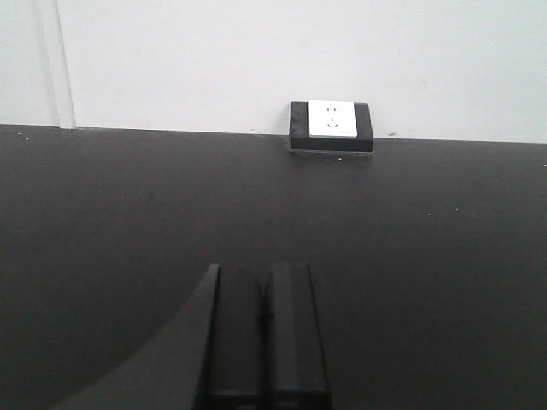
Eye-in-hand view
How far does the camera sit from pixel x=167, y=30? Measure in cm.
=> 75.5 cm
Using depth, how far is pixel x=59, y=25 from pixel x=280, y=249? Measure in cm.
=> 59.9 cm
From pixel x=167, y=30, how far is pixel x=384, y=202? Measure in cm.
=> 48.4 cm
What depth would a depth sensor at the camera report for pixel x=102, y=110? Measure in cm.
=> 81.9 cm
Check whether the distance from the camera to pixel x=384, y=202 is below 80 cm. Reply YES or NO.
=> YES
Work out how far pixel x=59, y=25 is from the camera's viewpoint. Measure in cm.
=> 75.4 cm
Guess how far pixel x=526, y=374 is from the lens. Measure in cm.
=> 31.2 cm
